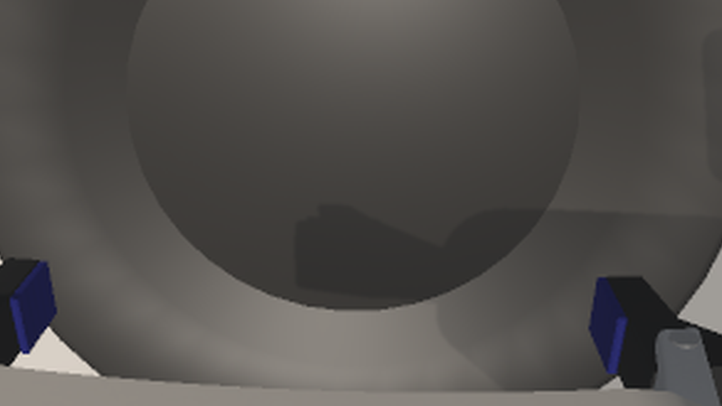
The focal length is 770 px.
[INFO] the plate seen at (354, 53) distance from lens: 0.214 m
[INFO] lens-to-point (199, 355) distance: 0.246 m
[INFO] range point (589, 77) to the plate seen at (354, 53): 0.068 m
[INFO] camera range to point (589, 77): 0.213 m
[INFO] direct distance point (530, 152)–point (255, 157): 0.081 m
